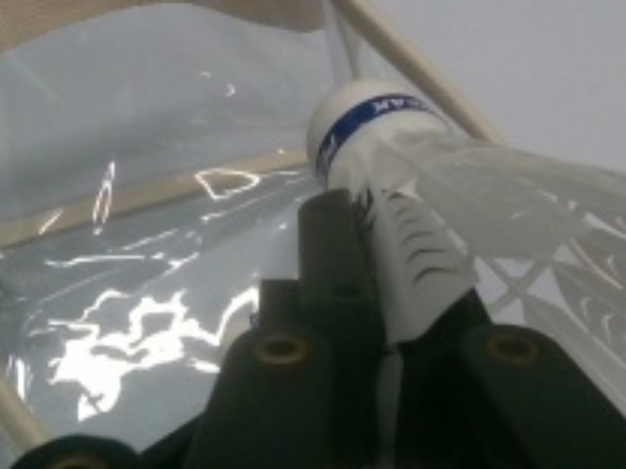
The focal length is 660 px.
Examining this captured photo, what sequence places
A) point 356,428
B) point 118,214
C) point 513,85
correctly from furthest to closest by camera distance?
point 513,85 → point 118,214 → point 356,428

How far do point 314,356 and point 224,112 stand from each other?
0.909ft

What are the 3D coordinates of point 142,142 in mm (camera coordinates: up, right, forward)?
(47, -86, 326)

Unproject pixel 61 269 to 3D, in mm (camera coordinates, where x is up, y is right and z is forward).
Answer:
(-16, -120, 310)

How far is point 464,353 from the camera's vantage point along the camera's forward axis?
0.07m

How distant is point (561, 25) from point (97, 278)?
1.083ft

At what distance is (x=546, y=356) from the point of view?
0.07 meters

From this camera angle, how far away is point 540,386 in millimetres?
66

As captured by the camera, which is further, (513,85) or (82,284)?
(513,85)

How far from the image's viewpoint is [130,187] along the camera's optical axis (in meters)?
0.33

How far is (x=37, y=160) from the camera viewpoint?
1.011 feet

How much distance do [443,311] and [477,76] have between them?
0.34 metres

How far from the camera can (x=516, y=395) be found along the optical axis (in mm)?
65

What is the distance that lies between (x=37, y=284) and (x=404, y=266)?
0.26m

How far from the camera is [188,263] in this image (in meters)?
0.33

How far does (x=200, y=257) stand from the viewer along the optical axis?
0.33 m

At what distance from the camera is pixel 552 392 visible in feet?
0.21

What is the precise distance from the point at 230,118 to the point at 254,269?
7.9 centimetres

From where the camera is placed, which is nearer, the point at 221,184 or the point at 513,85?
the point at 221,184

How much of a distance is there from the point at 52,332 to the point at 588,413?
0.927ft

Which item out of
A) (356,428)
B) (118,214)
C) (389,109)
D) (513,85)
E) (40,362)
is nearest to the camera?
(356,428)

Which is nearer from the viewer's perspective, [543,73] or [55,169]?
[55,169]

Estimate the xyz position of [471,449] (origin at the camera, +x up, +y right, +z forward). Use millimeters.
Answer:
(-23, 17, 72)
